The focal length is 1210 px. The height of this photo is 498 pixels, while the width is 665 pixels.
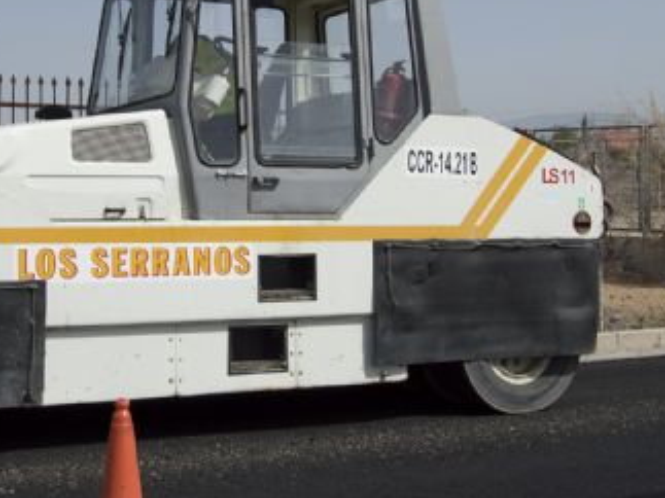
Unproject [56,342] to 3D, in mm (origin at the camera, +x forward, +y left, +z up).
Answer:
(6071, 1392, -473)

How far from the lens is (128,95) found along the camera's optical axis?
23.4ft

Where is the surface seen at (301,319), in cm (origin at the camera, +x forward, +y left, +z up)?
(665, 17, -39)

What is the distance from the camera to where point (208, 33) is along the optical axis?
21.6ft

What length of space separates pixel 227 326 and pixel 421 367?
1.87m

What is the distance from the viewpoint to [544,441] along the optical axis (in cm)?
694

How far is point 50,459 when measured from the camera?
20.5ft

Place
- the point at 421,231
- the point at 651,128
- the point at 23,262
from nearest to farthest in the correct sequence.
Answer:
the point at 23,262, the point at 421,231, the point at 651,128

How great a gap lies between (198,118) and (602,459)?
9.22ft

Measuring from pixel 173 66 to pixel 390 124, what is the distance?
4.28 feet

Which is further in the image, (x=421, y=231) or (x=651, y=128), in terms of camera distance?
(x=651, y=128)

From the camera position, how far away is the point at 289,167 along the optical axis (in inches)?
262

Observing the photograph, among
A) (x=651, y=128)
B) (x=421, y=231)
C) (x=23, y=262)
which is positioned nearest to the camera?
(x=23, y=262)

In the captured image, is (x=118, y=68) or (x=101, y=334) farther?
(x=118, y=68)

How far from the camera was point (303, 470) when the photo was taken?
20.3 feet

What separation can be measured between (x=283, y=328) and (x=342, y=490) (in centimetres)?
113

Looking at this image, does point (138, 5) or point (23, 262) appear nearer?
point (23, 262)

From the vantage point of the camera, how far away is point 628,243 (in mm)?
17048

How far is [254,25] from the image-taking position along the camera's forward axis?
6639 mm

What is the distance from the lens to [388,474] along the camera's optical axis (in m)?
6.15

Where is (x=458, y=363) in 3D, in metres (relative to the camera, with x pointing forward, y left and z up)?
(7.41, -0.75, -0.69)

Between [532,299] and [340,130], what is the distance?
1573mm

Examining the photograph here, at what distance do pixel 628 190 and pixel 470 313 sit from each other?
11.1 m
